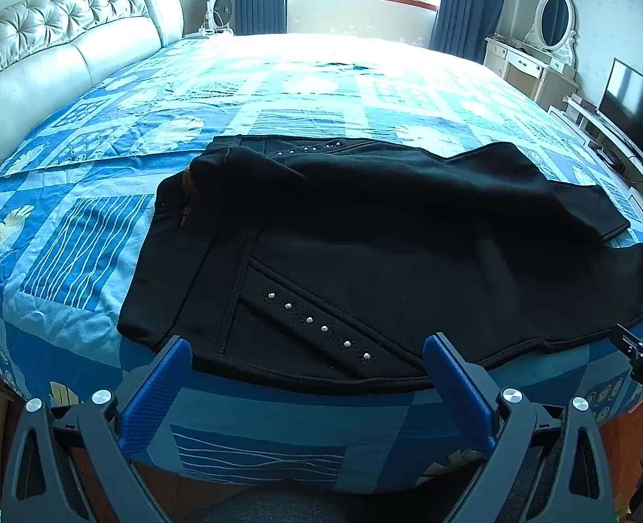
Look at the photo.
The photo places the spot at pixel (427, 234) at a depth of 249 millimeters.
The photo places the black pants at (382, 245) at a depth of 237 millimeters.
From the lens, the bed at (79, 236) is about 236 millimeters away.
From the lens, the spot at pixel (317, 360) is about 176 millimeters away.
